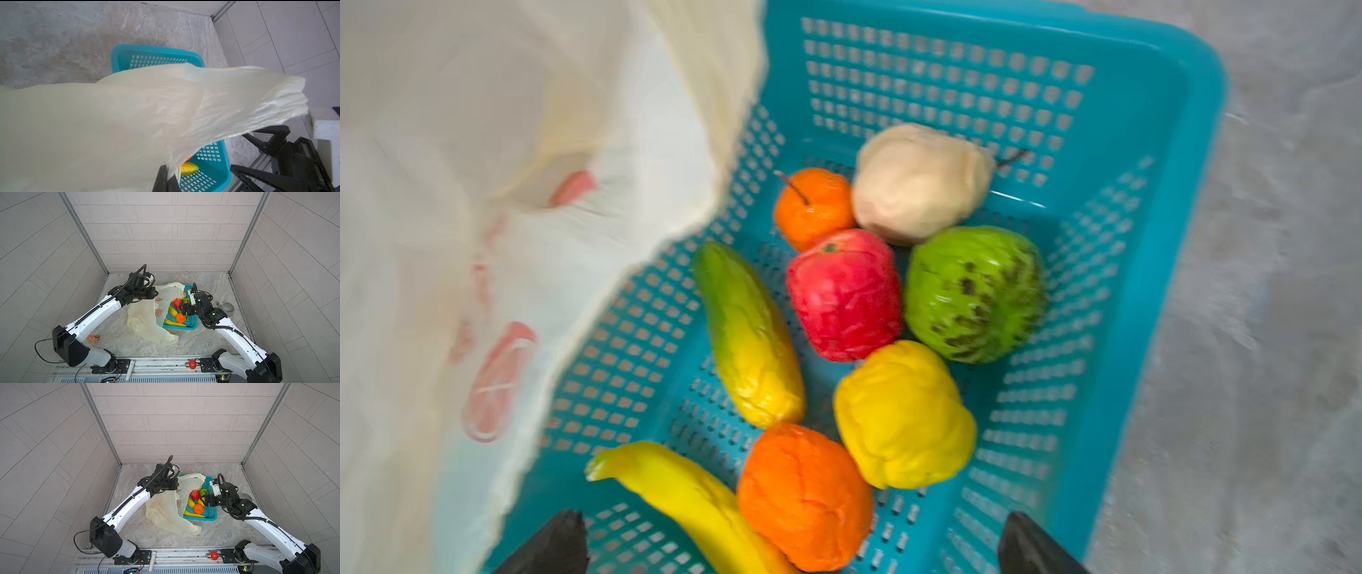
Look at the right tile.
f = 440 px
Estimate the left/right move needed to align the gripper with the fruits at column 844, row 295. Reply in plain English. Maybe 2.9 centimetres right.
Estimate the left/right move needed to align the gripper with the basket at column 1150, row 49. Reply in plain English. Maybe 16.1 centimetres right.
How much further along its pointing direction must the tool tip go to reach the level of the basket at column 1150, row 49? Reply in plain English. 15.4 centimetres more.
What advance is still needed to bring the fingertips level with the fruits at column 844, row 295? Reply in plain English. 14.2 centimetres or so.
